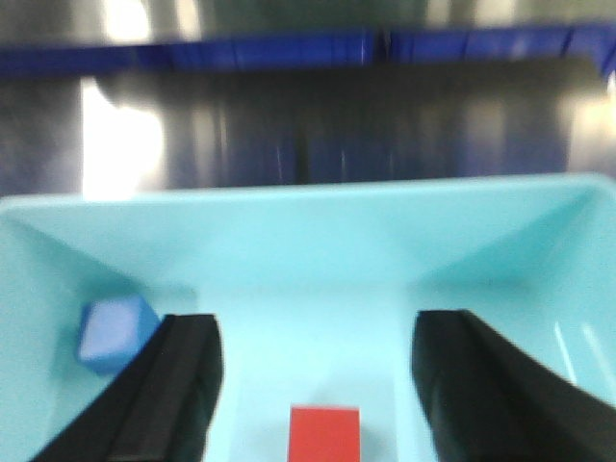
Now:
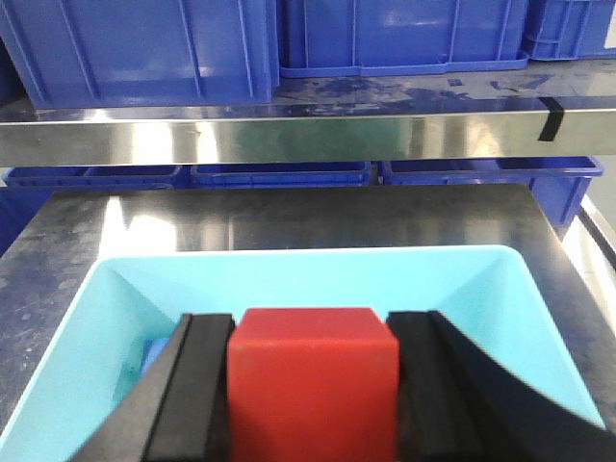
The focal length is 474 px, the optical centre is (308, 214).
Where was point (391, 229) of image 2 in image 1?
[411, 126]
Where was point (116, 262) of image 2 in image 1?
[27, 211]
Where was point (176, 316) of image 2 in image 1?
[131, 269]
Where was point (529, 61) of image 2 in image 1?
out of view
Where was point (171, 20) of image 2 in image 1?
out of view
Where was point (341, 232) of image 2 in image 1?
[345, 131]
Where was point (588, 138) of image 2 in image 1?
out of view
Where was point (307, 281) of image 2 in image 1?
[308, 228]
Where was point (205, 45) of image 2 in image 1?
out of view
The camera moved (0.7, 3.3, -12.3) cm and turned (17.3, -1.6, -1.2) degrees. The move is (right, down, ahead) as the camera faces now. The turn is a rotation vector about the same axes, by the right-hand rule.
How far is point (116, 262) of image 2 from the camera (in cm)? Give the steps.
Match in image 1: (27, 211)
Lens distortion: small
Corrected for the turn = (27, 211) rotated by (-17.3, 1.6, 1.2) degrees = (32, 351)
Disparity in y = 351 − 262 = 89 px
Pixels from centre = 351 − 214 = 137 px
Depth = (focal length × move down − pixels from centre × move ahead) ÷ disparity = (474 × 3.3 − 137 × (-12.3)) ÷ 89 = (1564.2 − (-1685.1)) ÷ 89 = 3249.3 ÷ 89 = 36.5 cm
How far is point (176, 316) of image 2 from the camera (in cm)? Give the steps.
Match in image 1: (131, 269)
Lens distortion: small
Corrected for the turn = (131, 269) rotated by (-17.3, 1.6, 1.2) degrees = (129, 419)
Disparity in y = 419 − 316 = 103 px
Pixels from centre = 419 − 214 = 205 px
Depth = (focal length × move down − pixels from centre × move ahead) ÷ disparity = (474 × 3.3 − 205 × (-12.3)) ÷ 103 = (1564.2 − (-2521.5)) ÷ 103 = 4085.7 ÷ 103 = 39.7 cm
